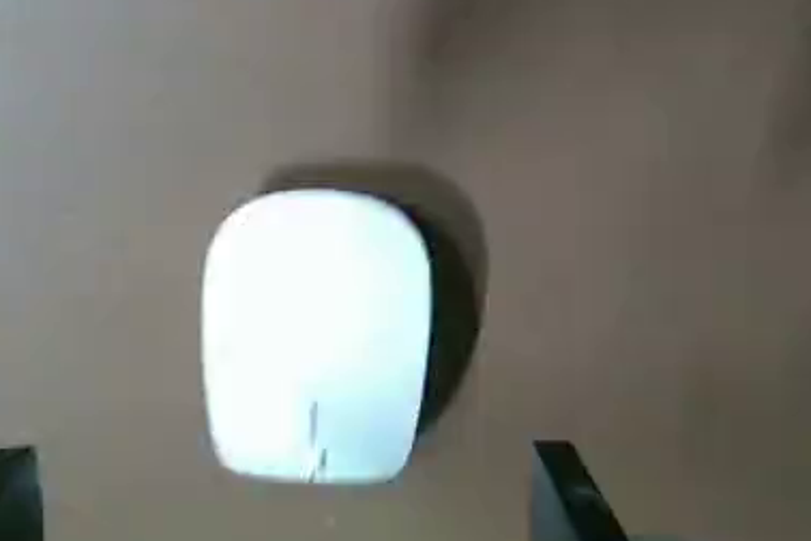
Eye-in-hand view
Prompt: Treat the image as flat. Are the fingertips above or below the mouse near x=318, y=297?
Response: In the image, the fingertips are below the mouse near x=318, y=297.

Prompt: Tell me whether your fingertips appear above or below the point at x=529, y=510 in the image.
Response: The fingertips appear above the point at x=529, y=510 in the image.

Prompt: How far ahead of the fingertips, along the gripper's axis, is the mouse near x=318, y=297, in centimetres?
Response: 5.4 centimetres more.

